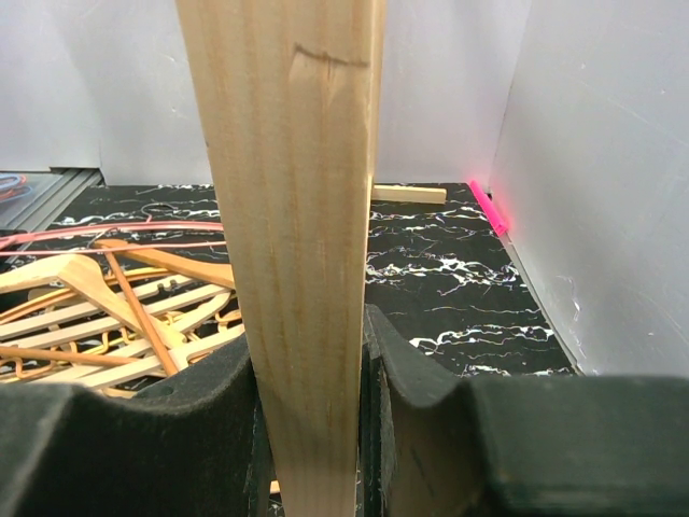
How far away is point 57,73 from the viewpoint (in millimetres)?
695

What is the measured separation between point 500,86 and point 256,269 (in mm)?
738

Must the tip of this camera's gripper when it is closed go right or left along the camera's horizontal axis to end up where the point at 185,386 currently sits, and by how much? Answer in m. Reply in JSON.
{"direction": "left", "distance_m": 0.020}

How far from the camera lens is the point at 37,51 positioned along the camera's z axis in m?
0.675

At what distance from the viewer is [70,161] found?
0.791m

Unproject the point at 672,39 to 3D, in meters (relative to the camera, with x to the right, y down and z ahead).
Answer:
(0.293, -0.200, 0.376)

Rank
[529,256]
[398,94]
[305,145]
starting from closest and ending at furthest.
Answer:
1. [305,145]
2. [529,256]
3. [398,94]

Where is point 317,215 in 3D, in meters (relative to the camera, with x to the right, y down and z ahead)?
(-0.005, -0.007, 0.068)

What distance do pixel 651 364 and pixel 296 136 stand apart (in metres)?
0.439

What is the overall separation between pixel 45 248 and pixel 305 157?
698 mm

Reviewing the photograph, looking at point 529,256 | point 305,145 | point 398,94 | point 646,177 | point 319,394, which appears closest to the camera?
point 305,145

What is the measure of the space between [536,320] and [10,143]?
0.936 meters

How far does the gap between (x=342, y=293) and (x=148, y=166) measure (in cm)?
82.7

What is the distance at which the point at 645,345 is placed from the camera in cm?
38.6

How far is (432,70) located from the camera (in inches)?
26.87

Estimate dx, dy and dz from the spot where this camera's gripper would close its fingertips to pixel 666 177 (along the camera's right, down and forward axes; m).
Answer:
(0.294, -0.093, 0.223)

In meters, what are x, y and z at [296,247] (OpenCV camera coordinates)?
(-0.008, -0.003, 0.072)

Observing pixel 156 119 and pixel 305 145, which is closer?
pixel 305 145

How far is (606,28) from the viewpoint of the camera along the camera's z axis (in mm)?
462

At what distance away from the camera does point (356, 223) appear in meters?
0.069

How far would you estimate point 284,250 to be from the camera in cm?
7.3

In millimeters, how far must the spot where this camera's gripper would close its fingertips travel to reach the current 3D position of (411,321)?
375

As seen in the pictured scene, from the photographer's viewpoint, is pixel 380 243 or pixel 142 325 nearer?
pixel 142 325

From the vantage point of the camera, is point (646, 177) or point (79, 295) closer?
point (646, 177)

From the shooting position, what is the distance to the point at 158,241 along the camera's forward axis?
628 mm

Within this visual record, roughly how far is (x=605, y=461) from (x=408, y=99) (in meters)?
0.741

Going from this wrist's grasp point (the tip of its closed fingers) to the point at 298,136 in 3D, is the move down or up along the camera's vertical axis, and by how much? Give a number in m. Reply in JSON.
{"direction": "up", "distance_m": 0.035}
